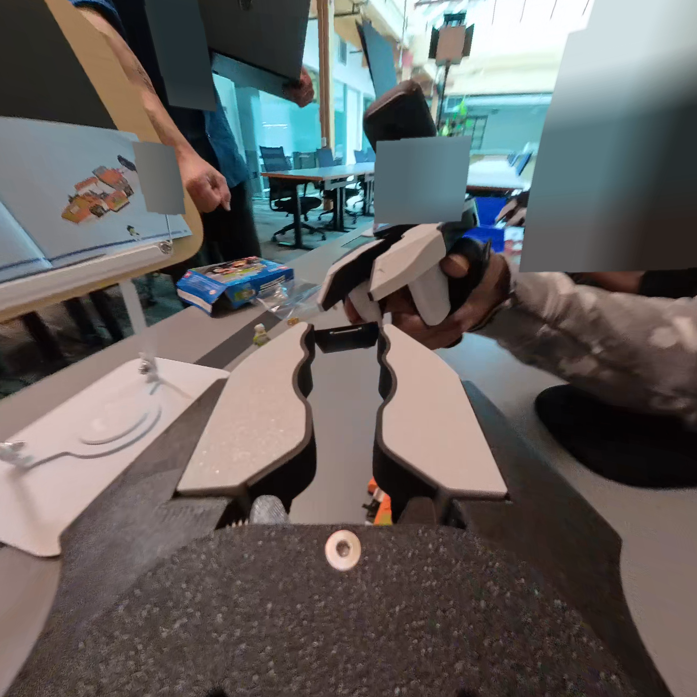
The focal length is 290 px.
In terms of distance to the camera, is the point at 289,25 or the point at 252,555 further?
the point at 289,25

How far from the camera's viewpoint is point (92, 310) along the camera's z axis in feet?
6.77

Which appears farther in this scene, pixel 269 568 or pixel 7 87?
pixel 7 87

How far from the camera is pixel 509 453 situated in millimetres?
71

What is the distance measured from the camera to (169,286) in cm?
241.2

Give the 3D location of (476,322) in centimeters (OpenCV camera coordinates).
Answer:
(11.1, -2.3, 25.4)

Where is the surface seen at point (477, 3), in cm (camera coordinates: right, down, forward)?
(183.8, -490.8, 416.4)

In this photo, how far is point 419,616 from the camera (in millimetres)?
42

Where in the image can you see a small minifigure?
(261, 335)

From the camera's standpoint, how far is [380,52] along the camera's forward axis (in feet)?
3.04

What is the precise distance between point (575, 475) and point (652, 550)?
0.215 ft

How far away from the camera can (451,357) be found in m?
0.44

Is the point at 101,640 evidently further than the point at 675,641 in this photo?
No

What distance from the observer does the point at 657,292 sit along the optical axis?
584 mm

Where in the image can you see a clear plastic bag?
[290,298]

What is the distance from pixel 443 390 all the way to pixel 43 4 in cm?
44.2

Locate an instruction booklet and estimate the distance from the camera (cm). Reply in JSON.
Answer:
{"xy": [86, 188], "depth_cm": 24.9}

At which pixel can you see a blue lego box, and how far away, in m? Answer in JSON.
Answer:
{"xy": [233, 281], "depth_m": 0.549}

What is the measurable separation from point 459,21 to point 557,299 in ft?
11.01

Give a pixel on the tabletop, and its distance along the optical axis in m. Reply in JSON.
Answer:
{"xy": [181, 339], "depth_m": 0.469}

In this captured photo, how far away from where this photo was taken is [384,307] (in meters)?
0.23

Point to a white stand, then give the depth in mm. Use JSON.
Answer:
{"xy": [113, 415], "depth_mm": 318}

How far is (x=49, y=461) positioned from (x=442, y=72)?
3529 millimetres
